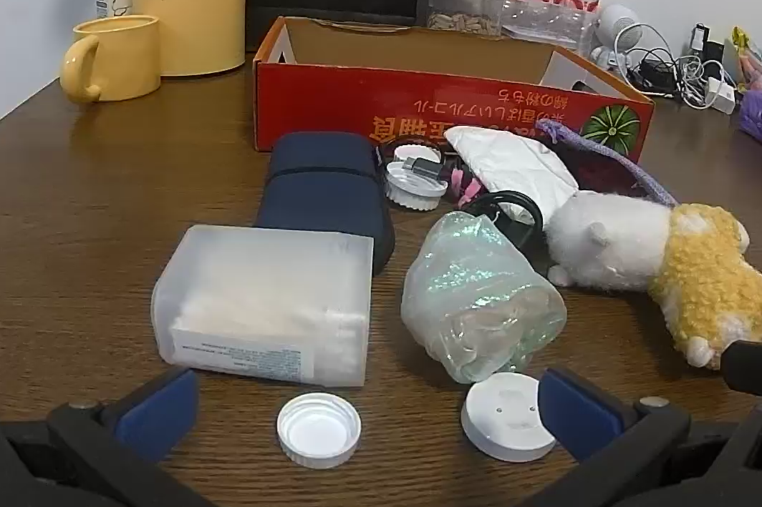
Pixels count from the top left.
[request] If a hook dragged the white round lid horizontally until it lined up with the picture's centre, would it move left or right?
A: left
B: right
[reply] A
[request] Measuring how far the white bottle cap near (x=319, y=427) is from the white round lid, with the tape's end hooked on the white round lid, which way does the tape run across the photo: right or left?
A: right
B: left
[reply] B
